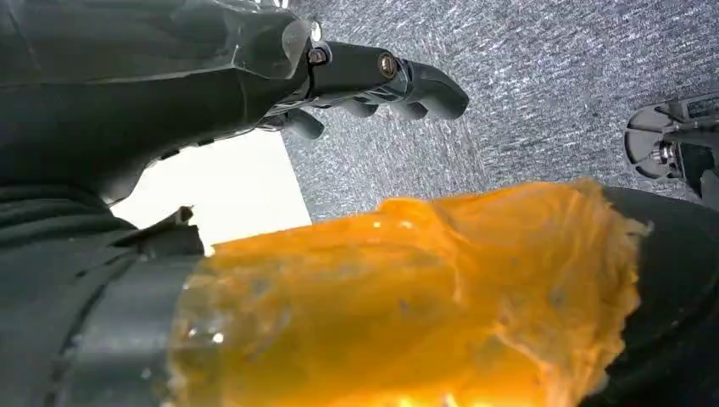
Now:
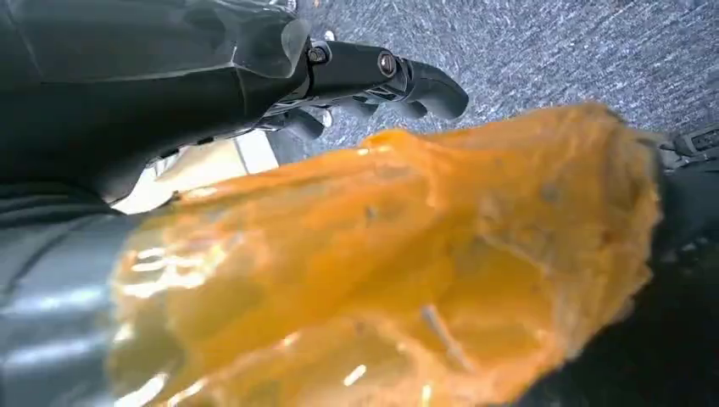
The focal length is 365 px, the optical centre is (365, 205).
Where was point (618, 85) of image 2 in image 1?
[629, 37]
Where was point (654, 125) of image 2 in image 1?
[653, 86]
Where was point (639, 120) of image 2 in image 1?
[640, 79]
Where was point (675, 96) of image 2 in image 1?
[683, 58]
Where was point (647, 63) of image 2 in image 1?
[665, 16]
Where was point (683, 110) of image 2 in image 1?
[686, 74]
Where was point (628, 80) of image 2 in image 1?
[641, 34]
